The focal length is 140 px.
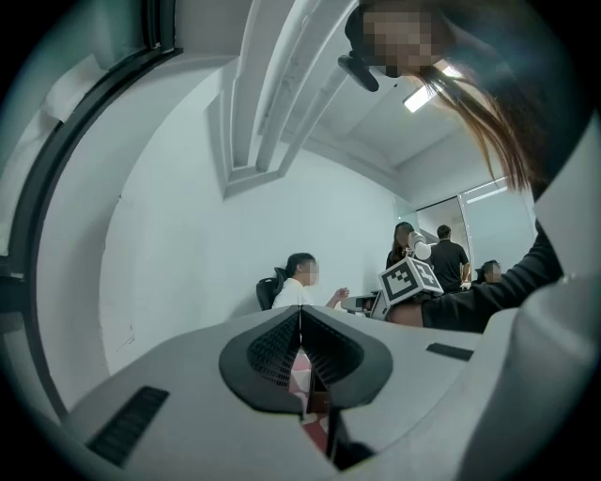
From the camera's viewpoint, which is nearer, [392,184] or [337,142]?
[337,142]

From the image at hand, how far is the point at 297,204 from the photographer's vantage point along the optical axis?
56.74 inches

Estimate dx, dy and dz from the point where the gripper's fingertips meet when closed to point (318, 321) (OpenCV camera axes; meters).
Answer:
(0.005, 0.002, -0.025)

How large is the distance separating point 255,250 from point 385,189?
7.875 feet

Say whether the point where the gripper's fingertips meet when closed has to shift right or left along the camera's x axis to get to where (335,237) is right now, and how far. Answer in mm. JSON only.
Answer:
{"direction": "right", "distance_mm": 399}

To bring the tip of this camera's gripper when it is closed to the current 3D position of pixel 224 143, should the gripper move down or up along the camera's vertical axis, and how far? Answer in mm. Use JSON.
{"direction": "up", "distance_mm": 688}

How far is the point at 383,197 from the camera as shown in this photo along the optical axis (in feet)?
7.039

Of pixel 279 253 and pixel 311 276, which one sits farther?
pixel 279 253

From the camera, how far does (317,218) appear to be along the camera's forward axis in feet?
4.936

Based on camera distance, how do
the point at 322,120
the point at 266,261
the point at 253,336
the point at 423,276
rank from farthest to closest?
the point at 322,120, the point at 266,261, the point at 423,276, the point at 253,336

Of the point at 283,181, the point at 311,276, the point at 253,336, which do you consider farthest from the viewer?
the point at 283,181

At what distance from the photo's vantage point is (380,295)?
0.222 meters

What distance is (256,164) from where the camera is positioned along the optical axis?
1.286 m

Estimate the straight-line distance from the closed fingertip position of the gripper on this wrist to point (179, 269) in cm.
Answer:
66.0

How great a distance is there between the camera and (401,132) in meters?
1.980

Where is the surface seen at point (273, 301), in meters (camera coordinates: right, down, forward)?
(-0.160, 0.402, 0.842)

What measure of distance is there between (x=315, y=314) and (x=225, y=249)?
1175 millimetres

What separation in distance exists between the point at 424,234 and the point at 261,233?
3.648 metres

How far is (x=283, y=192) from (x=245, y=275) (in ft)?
2.896

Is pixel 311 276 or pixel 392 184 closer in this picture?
pixel 311 276

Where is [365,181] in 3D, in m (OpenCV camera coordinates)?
(1.051, -0.879, 2.034)

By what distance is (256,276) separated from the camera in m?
1.145

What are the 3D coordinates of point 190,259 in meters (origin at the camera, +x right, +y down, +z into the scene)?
(-0.562, 0.116, 0.624)

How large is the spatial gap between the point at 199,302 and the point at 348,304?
102.6cm

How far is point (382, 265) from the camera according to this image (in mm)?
1781

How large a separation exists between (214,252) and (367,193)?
2104 mm

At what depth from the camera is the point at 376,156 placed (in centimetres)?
260.9
